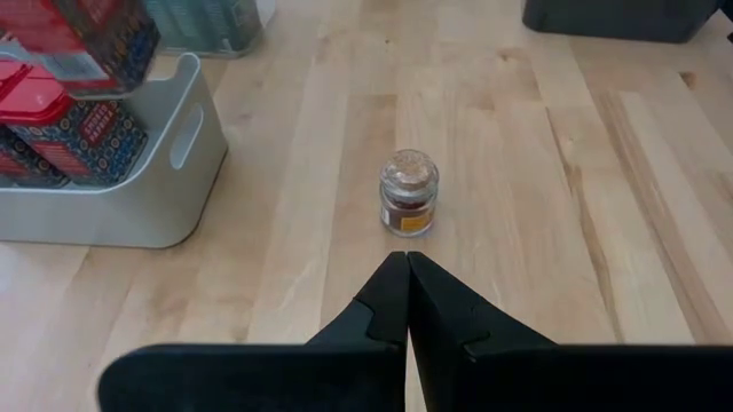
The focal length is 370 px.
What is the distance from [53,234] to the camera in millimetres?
270

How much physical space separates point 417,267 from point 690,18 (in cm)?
46.6

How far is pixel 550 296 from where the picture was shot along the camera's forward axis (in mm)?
246

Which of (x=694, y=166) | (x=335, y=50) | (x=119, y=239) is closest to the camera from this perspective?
(x=119, y=239)

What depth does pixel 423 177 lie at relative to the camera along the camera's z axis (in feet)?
0.77

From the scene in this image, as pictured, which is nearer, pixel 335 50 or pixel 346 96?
pixel 346 96

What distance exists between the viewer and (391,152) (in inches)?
12.72

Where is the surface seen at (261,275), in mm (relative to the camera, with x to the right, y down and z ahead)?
(-77, 47, 264)

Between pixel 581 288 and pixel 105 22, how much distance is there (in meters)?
0.33

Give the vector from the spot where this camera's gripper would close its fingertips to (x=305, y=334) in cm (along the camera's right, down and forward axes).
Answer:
(-5.2, 6.2, 12.9)

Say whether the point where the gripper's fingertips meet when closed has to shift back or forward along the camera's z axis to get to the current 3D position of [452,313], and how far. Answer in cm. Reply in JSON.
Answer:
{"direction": "back", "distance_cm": 4.2}

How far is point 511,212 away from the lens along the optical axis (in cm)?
28.4

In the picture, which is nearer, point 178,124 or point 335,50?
point 178,124

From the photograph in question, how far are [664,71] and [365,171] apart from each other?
0.32m

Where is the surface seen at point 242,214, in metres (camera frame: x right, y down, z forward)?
(-0.101, 0.004, 0.294)

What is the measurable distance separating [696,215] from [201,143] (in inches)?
14.87

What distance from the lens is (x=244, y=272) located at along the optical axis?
26.6cm

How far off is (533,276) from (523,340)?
21.6 cm

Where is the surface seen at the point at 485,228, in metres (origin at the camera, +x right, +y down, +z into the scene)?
(0.086, 0.014, 0.277)

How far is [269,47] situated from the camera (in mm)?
423

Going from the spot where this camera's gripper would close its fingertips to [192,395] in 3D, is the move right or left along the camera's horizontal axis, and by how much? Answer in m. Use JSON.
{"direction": "left", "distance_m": 0.027}

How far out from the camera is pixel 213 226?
0.949 ft

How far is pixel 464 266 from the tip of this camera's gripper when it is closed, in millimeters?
163

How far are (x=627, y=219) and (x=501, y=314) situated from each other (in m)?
0.27

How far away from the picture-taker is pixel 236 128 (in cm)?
34.9

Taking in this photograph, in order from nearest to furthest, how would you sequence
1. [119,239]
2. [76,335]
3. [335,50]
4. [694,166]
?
[76,335] < [119,239] < [694,166] < [335,50]

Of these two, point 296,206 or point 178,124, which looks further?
point 296,206
